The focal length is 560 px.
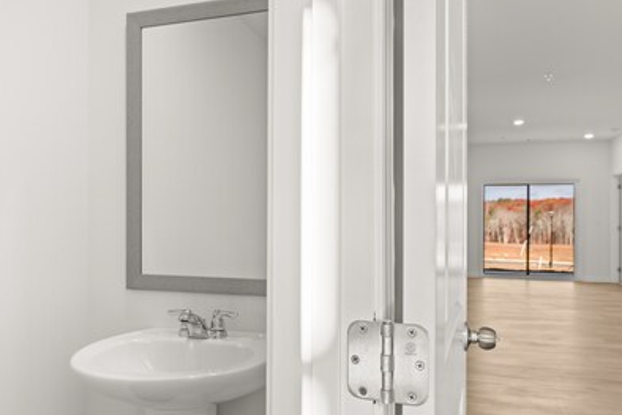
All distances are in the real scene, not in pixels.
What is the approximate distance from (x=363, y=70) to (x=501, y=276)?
1192cm

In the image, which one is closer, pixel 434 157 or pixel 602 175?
pixel 434 157

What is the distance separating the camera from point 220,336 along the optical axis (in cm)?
167

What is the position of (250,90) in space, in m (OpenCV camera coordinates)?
(-0.20, -0.37, 1.78)

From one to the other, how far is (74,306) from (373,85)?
161 cm

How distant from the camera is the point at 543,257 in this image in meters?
11.5

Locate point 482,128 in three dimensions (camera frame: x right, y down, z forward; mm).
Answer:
(2792, -1286, 9260)

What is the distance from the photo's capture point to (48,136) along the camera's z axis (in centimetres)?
174

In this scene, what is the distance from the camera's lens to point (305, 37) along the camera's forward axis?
1.89 ft

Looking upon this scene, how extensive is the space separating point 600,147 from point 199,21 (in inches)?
426

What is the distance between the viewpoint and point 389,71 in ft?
1.93

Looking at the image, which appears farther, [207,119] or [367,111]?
[207,119]

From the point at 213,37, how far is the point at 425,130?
140cm

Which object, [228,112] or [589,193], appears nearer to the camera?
[228,112]

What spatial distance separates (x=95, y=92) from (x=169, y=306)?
0.79 m

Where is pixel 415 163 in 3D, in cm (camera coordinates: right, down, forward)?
(11, -4, 57)

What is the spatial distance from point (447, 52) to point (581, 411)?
3447mm

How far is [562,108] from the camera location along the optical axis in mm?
7731

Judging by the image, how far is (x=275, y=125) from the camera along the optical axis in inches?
23.5

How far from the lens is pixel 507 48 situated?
5003mm

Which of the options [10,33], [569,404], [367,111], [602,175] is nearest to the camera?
[367,111]

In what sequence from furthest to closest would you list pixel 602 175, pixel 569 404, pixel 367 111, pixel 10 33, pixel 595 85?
pixel 602 175
pixel 595 85
pixel 569 404
pixel 10 33
pixel 367 111

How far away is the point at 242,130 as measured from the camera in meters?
1.78
